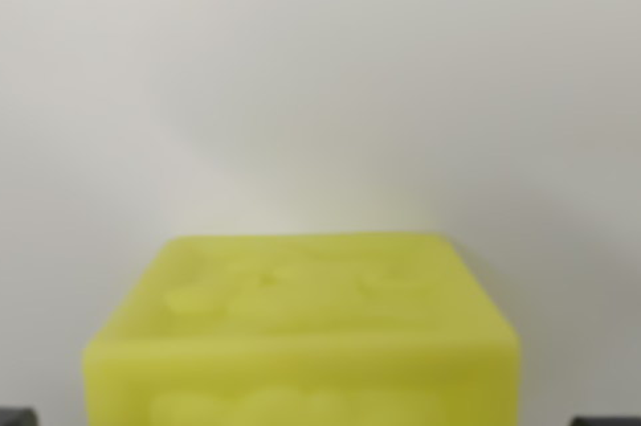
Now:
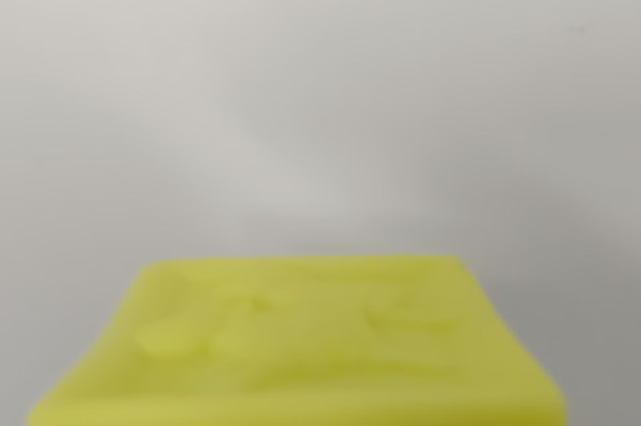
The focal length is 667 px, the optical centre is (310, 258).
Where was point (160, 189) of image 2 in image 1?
[118, 231]
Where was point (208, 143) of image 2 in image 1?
[179, 171]
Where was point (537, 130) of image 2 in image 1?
[611, 152]
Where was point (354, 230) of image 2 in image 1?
hidden
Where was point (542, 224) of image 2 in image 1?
[616, 273]
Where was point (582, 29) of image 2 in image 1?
out of view
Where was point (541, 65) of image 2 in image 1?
[618, 67]
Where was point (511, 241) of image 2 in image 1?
[575, 295]
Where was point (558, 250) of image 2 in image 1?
[636, 307]
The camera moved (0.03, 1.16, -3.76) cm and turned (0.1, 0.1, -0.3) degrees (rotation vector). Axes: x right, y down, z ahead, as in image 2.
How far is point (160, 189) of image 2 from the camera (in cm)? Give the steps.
In image 1: (118, 231)
Lens distortion: small
With the camera's turn undone = (118, 231) rotated by (-0.1, -0.1, 0.3) degrees = (117, 231)
Shift in x = 117 - 160 = -43 px
Pixels from centre = 117 - 310 = -193 px
Depth = (focal length * move right - pixels from centre * move ahead) / shift = (667 * 0.03 - (-193) * (-3.76)) / (-43) = (20.01 - 725.68) / (-43) = -705.67 / (-43) = 16.4 cm
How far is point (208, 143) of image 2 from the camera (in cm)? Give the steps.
In image 1: (179, 171)
Lens distortion: small
With the camera's turn undone = (179, 171) rotated by (-0.1, -0.1, 0.3) degrees = (178, 171)
Shift in x = 178 - 208 = -30 px
Pixels from centre = 178 - 310 = -132 px
Depth = (focal length * move right - pixels from centre * move ahead) / shift = (667 * 0.03 - (-132) * (-3.76)) / (-30) = (20.01 - 496.32) / (-30) = -476.31 / (-30) = 15.9 cm
